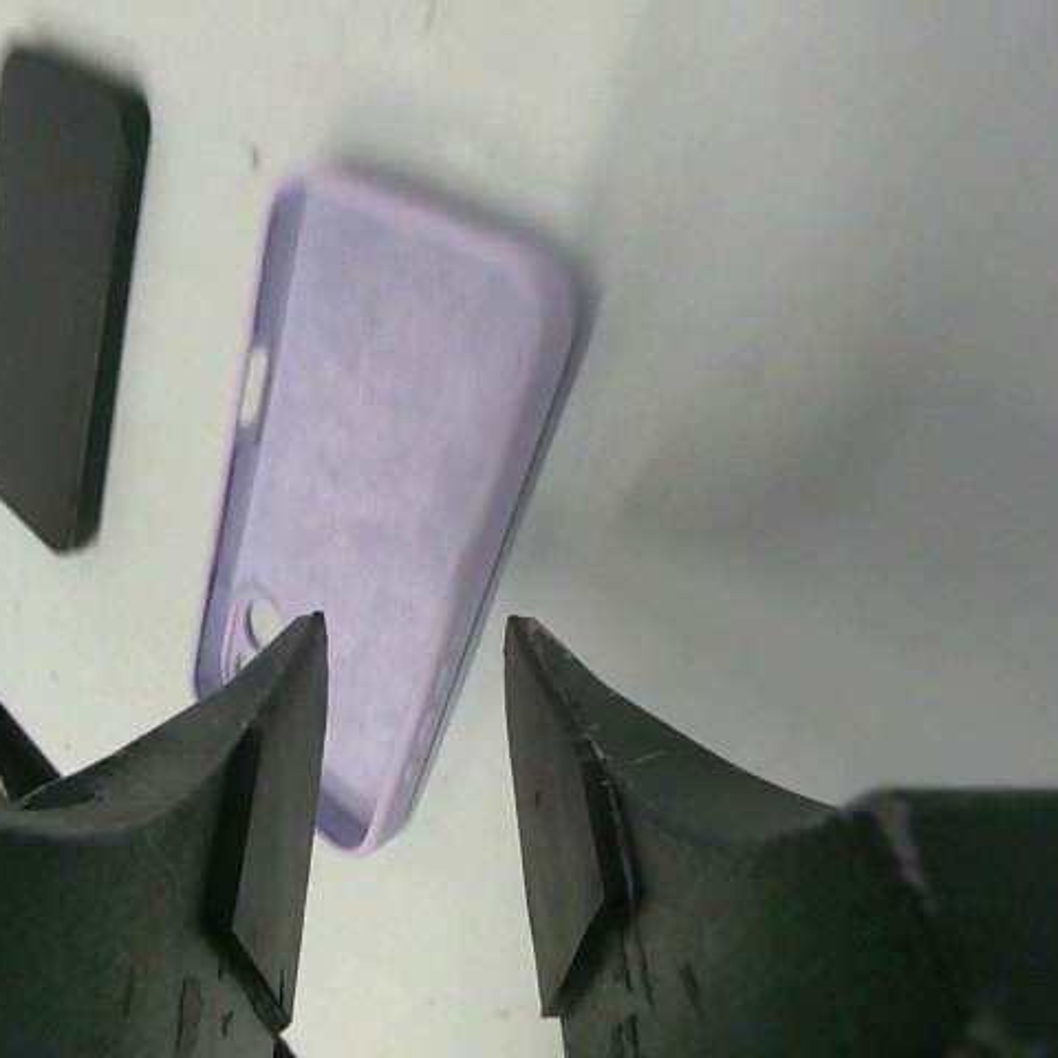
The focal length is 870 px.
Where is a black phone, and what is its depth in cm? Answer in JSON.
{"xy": [71, 126], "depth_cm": 23.9}
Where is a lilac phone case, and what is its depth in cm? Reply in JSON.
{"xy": [415, 329], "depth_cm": 18.1}
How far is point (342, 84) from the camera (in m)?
0.181
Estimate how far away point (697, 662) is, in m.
0.154
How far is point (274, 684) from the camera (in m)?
0.108
